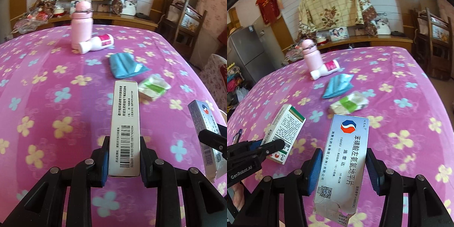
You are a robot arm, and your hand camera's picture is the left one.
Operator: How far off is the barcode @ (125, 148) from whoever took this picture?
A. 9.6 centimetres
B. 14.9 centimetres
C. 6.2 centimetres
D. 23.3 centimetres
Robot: A
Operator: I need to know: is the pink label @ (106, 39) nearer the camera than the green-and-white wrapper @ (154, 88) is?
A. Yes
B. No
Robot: B
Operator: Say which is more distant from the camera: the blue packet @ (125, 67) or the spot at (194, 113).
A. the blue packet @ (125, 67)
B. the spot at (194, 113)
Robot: A
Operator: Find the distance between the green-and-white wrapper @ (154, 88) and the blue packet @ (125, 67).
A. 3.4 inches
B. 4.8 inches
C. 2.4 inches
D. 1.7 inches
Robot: A
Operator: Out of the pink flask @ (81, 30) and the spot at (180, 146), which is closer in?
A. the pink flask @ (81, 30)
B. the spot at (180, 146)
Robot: B
